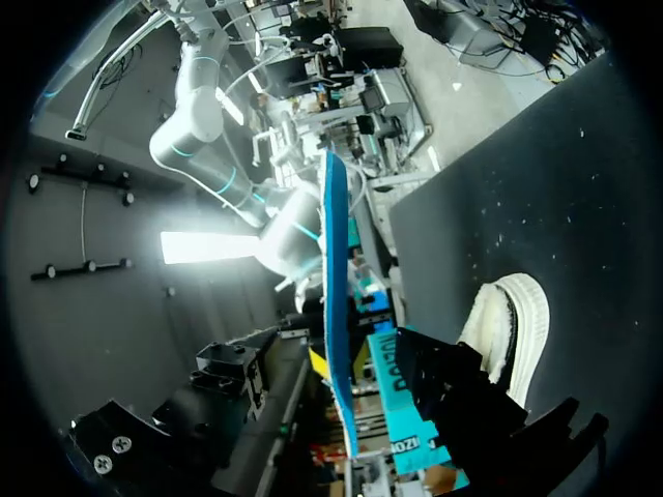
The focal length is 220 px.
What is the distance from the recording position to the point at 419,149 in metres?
1.803

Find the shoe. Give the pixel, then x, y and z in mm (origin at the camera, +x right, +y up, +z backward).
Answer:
(513, 331), at (144, -63, -129)

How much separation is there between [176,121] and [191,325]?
10.037 feet

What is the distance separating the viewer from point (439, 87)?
3.474 ft

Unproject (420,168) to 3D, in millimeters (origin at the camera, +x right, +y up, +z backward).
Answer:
(802, 853, -1930)

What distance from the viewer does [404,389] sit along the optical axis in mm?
377

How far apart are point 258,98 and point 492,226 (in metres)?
3.105

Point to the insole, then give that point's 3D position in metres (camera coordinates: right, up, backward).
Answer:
[334, 260], at (-0.002, -0.003, -0.102)

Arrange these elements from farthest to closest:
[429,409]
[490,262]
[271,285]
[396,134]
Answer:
[271,285], [396,134], [490,262], [429,409]

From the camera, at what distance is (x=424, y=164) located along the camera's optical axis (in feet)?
5.931

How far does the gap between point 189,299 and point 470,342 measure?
331.8 cm

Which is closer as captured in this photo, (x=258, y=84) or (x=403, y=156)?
(x=403, y=156)

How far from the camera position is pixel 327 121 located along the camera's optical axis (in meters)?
1.835

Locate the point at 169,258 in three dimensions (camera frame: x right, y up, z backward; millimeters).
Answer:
(-1525, -30, -1546)

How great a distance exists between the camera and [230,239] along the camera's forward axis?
8.948 ft

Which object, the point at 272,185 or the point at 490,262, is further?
the point at 272,185

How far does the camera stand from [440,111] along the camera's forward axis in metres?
1.193

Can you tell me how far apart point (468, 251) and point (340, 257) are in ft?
0.779

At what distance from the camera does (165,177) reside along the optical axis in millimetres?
2019
